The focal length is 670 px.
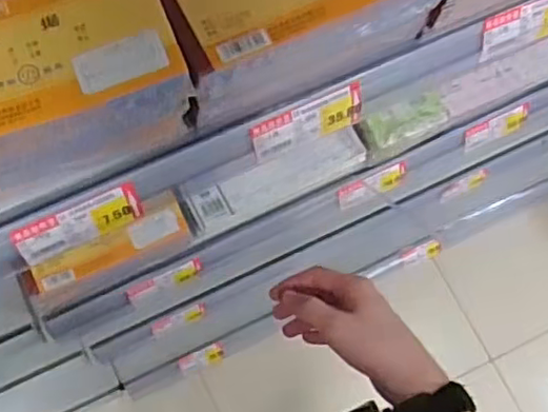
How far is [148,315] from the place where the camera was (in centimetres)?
98.9

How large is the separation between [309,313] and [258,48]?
9.13 inches

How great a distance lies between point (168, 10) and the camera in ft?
1.270

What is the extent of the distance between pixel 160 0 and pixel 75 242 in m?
0.183

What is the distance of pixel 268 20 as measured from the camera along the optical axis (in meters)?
0.401

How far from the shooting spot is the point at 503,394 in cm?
145.0

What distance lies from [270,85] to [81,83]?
0.131 metres

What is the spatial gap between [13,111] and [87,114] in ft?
0.128

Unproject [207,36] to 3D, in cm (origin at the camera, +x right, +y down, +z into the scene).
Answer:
(-4.0, -9.8, 39.3)

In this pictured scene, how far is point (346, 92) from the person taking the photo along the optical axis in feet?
1.635

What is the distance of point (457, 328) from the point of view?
1.461 m

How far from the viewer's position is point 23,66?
0.357 meters

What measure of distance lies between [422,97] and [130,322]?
533mm

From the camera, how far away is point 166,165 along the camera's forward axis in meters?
0.465

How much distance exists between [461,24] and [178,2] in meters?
0.217

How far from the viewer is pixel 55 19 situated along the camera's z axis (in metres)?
0.366

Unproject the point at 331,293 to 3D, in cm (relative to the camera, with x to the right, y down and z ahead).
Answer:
(4.6, 7.3, 56.1)

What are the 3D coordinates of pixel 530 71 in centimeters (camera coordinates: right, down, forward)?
(29.1, -15.3, 80.3)
